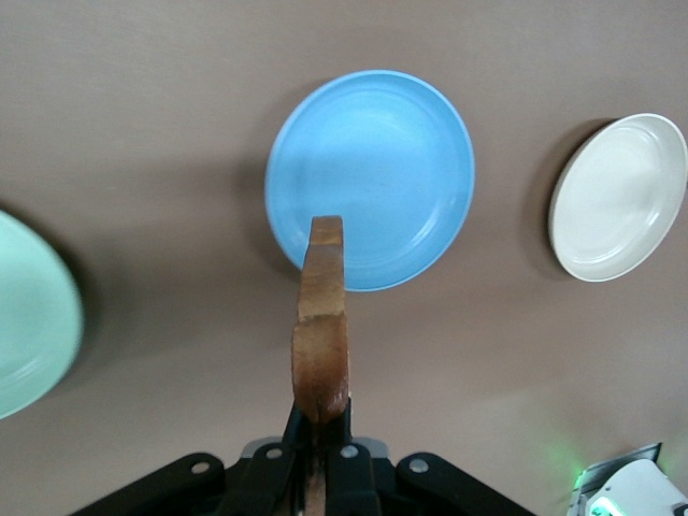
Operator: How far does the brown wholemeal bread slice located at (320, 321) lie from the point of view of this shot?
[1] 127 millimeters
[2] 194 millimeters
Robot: [1] 127 millimeters
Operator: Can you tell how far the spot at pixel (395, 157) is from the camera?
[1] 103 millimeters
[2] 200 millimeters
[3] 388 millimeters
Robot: [3] 388 millimeters
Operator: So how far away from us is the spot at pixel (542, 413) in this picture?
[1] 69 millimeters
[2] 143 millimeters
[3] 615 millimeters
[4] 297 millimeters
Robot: [3] 615 millimeters
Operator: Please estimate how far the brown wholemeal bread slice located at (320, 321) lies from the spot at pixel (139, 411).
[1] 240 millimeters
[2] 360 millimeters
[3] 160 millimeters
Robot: [2] 360 millimeters
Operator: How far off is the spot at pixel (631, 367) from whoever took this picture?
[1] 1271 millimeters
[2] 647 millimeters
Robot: [2] 647 millimeters
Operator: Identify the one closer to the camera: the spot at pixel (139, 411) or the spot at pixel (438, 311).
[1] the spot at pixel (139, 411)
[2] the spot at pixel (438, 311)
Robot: [1] the spot at pixel (139, 411)
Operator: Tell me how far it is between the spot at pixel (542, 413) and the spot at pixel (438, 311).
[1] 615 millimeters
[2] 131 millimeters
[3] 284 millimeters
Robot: [3] 284 millimeters
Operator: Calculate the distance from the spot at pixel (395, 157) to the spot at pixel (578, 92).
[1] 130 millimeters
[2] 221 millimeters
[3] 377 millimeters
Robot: [2] 221 millimeters
